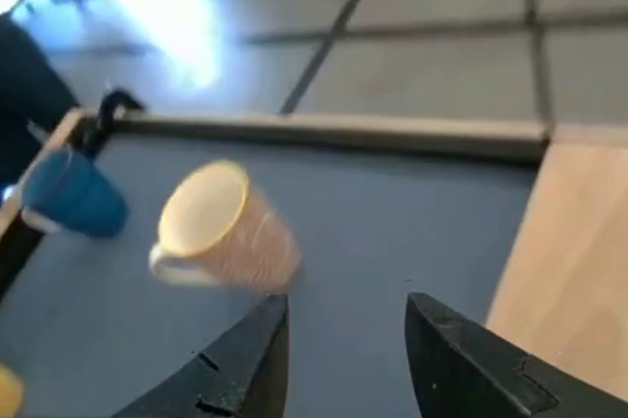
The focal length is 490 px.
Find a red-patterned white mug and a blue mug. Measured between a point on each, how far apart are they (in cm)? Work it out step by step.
Red-patterned white mug: pixel (226, 236), depth ≈ 32.6 cm
Blue mug: pixel (71, 200), depth ≈ 48.1 cm
Gap across the image ≈ 18.5 cm
Depth gap = 48.1 - 32.6 = 15.5 cm
Total distance = √(gap across the image² + depth gap²) = √(18.5² + 15.5²) = 24.1 cm
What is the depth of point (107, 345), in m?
0.45
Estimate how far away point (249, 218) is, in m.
0.34
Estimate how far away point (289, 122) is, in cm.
48.1
